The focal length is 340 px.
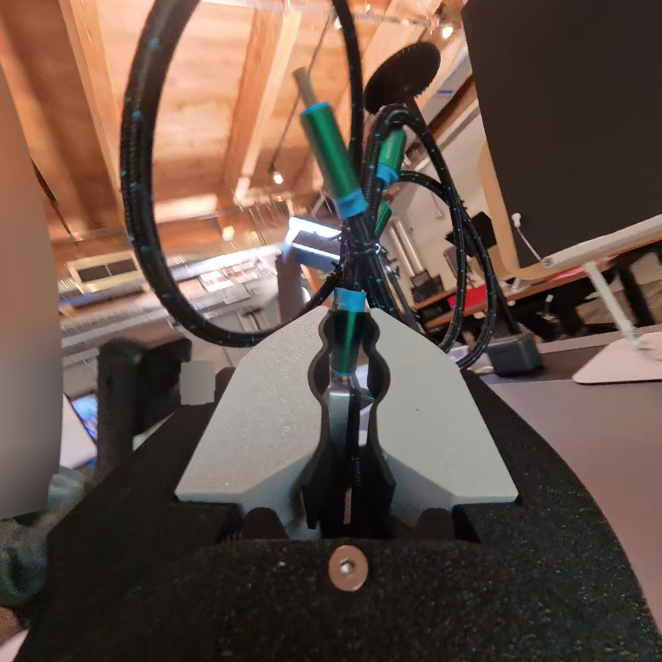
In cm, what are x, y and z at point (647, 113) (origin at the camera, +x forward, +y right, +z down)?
(33.1, 33.2, -22.6)

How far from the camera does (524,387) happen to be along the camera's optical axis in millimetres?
485

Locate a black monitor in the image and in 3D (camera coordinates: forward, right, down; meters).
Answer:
(606, 83), at (0.362, 0.312, -0.279)

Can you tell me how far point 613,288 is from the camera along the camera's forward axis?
3854 mm

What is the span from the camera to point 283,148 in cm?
452.9

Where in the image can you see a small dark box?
(514, 352)

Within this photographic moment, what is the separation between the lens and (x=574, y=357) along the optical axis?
0.512 m

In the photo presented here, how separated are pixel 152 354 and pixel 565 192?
48.9 centimetres

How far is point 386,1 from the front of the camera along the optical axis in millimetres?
3030

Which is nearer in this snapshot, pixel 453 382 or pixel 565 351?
pixel 453 382

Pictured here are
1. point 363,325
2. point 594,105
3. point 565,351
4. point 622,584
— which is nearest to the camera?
point 622,584

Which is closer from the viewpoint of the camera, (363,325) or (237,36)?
(363,325)

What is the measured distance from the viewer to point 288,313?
141.7 centimetres

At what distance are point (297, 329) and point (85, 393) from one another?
614.5cm

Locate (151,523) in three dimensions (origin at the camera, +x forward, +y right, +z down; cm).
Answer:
(6.1, -3.1, 3.4)

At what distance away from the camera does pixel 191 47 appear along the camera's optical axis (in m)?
2.795

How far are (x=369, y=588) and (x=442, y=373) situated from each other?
57mm

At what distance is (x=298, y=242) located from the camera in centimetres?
96.2

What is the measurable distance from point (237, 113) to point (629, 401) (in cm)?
414.5

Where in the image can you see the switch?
[337,410]
